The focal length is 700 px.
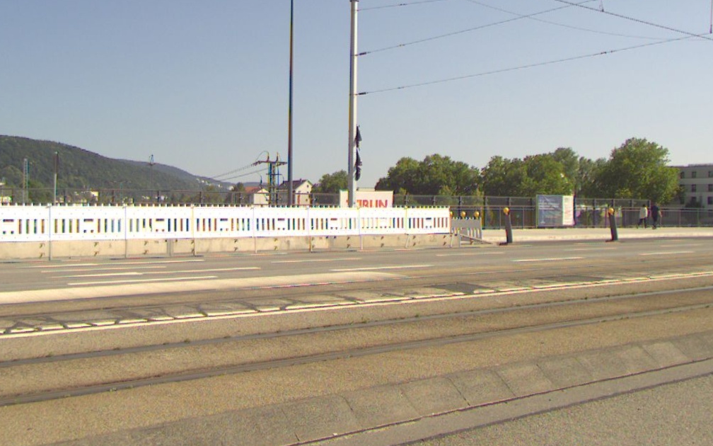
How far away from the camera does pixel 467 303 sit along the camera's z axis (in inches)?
350

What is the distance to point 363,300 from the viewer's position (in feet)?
28.5

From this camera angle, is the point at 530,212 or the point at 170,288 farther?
the point at 530,212

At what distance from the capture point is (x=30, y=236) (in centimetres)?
1740

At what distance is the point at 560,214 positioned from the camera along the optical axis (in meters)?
45.3

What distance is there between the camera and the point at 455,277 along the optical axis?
11.8 meters

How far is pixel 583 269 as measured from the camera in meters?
13.6

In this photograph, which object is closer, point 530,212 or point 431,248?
point 431,248

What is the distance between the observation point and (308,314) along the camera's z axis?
7.51m

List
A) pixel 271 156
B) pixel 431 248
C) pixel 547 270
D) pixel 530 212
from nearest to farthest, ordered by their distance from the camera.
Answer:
pixel 547 270 < pixel 431 248 < pixel 530 212 < pixel 271 156

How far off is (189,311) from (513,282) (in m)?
5.51

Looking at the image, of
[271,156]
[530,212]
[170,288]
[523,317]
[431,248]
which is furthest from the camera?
[271,156]

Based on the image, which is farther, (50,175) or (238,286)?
(50,175)

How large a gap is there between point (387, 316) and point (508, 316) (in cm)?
137

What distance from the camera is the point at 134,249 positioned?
757 inches

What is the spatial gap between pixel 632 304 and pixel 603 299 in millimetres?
412

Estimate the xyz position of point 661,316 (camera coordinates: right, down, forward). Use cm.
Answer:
(336, 99, 852)

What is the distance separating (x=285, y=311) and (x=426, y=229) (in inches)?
759

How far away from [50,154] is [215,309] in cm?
1573

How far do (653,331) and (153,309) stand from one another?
5.16 meters

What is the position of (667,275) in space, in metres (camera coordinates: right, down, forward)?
(5.15, 0.83, 12.79)

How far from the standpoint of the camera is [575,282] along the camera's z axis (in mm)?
11198

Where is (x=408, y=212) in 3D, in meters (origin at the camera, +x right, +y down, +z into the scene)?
(1.84, -0.40, 26.36)
